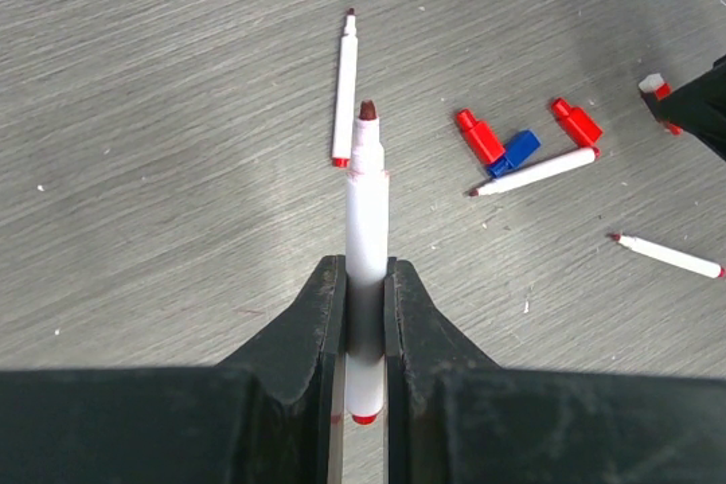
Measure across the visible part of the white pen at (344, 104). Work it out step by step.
Real size ~ 8.7 cm
Opposite edges: (340, 167), (351, 9)
Size in the image = sqrt((351 - 340)**2 + (167 - 9)**2) = 158 px
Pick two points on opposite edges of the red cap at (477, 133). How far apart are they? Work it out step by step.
Real size ~ 3.4 cm
Opposite edges: (461, 110), (495, 158)
Size in the image = sqrt((495 - 461)**2 + (158 - 110)**2) = 59 px
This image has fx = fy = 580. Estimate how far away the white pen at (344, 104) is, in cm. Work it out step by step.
Distance = focal length * real size / size in the image = 580 * 8.7 / 158 = 31.9 cm
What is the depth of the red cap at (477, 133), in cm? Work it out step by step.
Distance = focal length * real size / size in the image = 580 * 3.4 / 59 = 33.4 cm
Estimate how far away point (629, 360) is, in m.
0.372
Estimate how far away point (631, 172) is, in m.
0.368
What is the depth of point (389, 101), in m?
0.328
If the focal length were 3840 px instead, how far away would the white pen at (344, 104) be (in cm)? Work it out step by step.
Distance = focal length * real size / size in the image = 3840 * 8.7 / 158 = 211.4 cm
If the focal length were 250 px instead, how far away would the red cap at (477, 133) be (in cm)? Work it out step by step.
Distance = focal length * real size / size in the image = 250 * 3.4 / 59 = 14.4 cm
